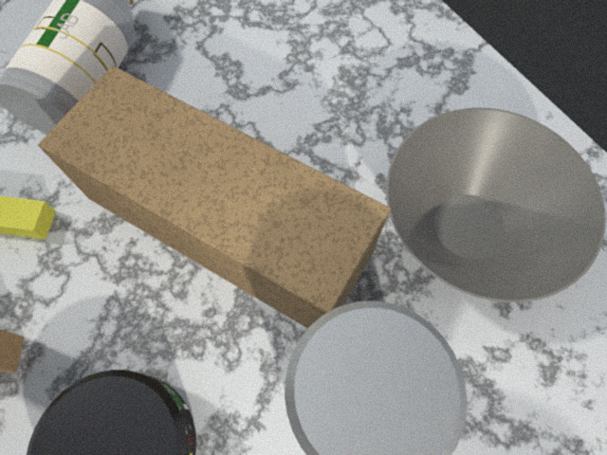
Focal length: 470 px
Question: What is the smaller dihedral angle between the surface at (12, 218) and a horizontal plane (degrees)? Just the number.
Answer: 0

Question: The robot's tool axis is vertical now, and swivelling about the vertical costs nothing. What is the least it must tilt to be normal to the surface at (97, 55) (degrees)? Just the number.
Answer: 66

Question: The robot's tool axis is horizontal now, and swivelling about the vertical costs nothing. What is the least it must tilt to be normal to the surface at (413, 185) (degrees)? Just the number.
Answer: 42

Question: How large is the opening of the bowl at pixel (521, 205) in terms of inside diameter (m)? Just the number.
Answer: 0.130

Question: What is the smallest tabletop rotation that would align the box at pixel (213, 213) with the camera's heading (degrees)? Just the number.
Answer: 59

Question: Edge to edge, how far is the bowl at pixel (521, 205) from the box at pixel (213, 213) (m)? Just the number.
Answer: 0.005

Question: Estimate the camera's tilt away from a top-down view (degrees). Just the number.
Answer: 23

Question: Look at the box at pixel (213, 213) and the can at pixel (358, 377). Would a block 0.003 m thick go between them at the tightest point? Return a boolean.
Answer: True

